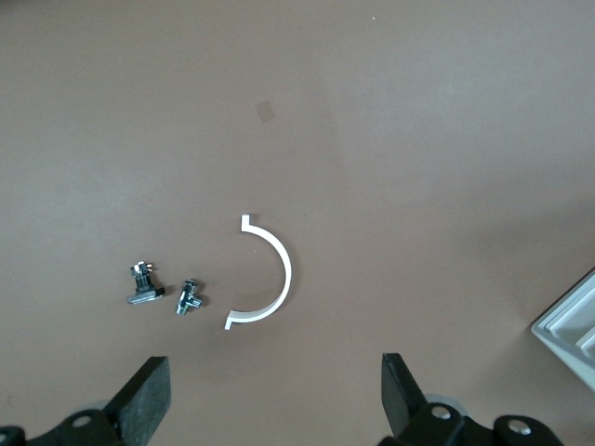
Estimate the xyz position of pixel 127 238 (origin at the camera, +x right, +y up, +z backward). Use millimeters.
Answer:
(-290, -19, -604)

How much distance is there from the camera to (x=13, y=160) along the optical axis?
0.592 meters

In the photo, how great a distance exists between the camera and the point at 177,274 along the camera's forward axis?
60.9 centimetres

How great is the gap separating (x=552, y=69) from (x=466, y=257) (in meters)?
0.315

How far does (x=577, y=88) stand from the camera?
1.793 feet

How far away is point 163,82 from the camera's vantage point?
567 millimetres

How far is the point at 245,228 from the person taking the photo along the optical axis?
0.584 metres

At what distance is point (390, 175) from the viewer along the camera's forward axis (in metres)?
0.575

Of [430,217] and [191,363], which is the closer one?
[430,217]

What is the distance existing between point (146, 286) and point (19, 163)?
29.3cm

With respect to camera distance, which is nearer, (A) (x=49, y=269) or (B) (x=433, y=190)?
(B) (x=433, y=190)

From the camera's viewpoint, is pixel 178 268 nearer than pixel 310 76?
No

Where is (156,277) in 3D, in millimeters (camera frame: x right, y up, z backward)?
(-244, -86, -611)

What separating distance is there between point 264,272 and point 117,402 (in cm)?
48.8

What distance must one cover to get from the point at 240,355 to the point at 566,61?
2.295 ft

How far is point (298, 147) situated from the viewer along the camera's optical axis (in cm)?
57.4

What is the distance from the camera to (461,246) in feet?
1.922
